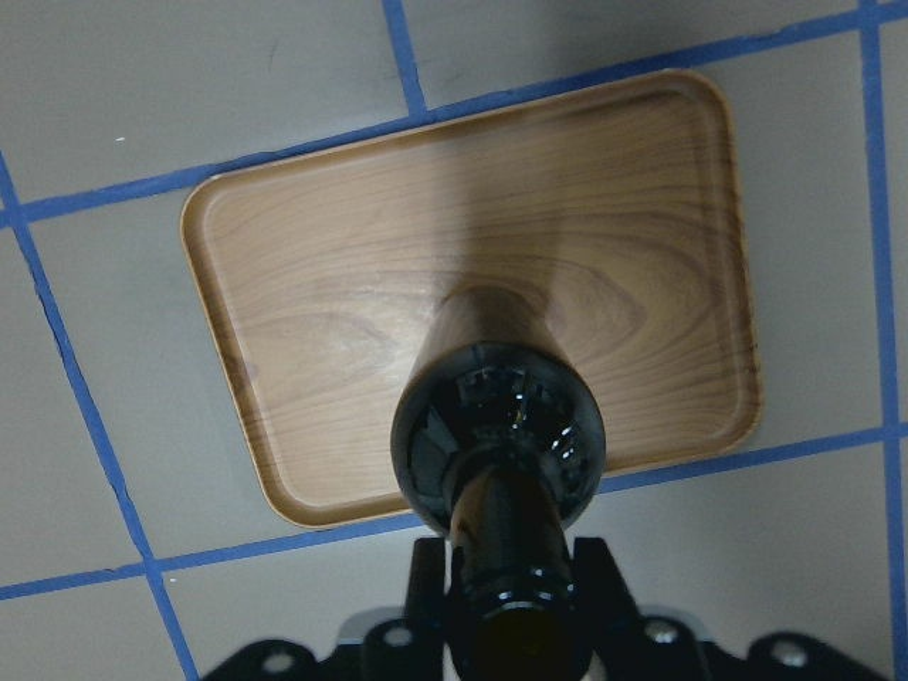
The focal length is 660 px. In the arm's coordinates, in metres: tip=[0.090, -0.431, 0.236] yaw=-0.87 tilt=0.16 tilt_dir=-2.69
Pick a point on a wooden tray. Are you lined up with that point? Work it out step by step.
Wooden tray: at (588, 202)
Where the gripper would land: (493, 337)
Error right in the picture: about 0.052 m
Error up in the picture: about 0.079 m
Picture right, in the arm's axes = (cos(yaw), sin(yaw)) = (cos(-0.87), sin(-0.87)) = (0.645, -0.764)
Picture up, in the arm's axes = (-sin(yaw), cos(yaw)) = (0.764, 0.645)
Move = error right * picture right + error up * picture up = 0.052 * (0.645, -0.764) + 0.079 * (0.764, 0.645) = (0.094, 0.011) m
Goal = tip + move = (0.090, -0.431) + (0.094, 0.011) = (0.184, -0.420) m
Distance to move = sqrt(0.094^2 + 0.011^2) = 0.095 m
Lined up (within 0.02 m)? 0.095 >= 0.02, so no
